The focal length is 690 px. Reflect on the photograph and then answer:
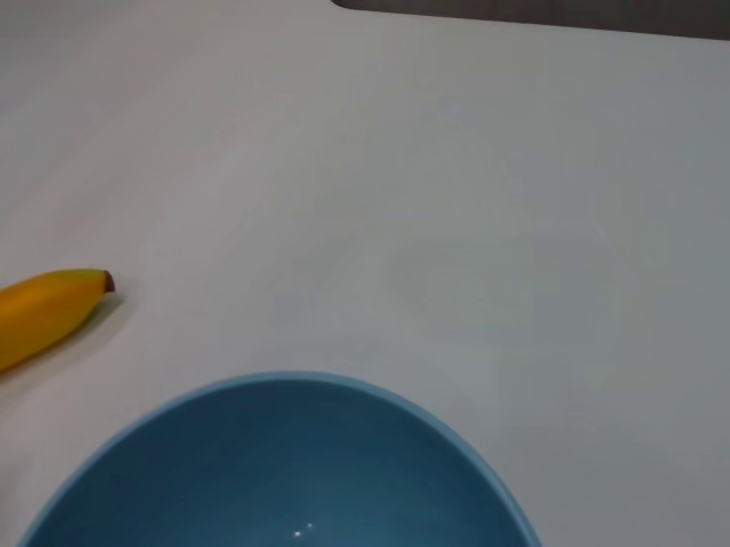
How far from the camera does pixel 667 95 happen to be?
0.395 m

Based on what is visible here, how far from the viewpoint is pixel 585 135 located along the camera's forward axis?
0.388 meters

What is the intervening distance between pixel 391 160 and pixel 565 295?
0.144 metres

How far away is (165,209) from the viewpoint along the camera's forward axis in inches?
16.67

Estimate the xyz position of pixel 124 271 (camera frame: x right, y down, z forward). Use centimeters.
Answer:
(-14.0, -0.2, 39.2)

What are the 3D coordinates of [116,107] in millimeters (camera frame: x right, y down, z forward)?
(-191, -125, 520)

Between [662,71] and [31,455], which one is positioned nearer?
[31,455]

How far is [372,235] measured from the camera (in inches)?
14.55

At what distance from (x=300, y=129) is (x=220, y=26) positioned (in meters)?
0.183

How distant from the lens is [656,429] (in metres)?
0.265

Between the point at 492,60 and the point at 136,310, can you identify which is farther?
the point at 492,60

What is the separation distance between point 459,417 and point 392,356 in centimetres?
4.4

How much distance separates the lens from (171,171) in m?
0.449

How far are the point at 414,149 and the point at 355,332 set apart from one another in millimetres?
137

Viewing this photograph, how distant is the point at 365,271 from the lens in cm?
35.2

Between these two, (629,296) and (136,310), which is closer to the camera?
(629,296)

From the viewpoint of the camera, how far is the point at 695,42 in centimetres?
42.4
